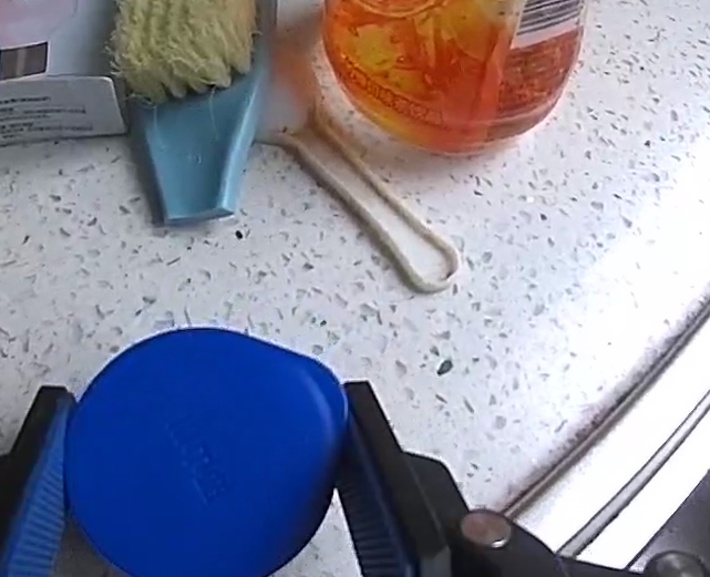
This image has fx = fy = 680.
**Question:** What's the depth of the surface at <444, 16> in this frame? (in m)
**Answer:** Roughly 0.127 metres from the viewpoint.

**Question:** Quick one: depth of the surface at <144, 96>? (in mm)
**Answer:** Approximately 148 millimetres.

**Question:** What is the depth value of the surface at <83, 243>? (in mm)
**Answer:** Close to 147 millimetres.

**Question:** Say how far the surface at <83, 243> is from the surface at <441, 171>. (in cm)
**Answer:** About 8.8 centimetres, straight-line.

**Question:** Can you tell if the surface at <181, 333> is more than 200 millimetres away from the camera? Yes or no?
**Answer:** No

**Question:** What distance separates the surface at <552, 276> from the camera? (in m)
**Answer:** Somewhere near 0.157 metres.

